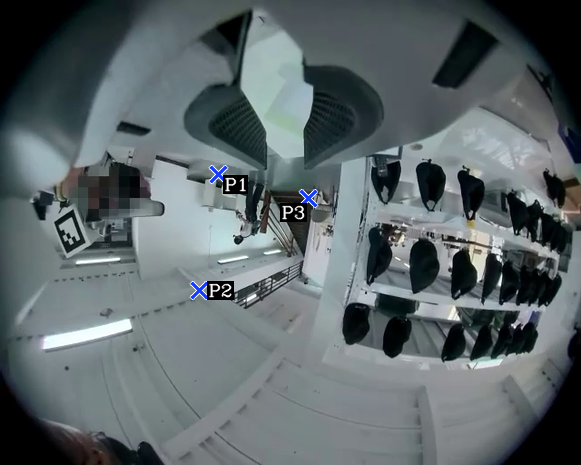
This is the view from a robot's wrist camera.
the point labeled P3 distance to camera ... 3.20 m
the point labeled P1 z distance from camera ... 2.64 m
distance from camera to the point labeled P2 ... 2.28 m
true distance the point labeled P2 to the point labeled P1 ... 2.46 m
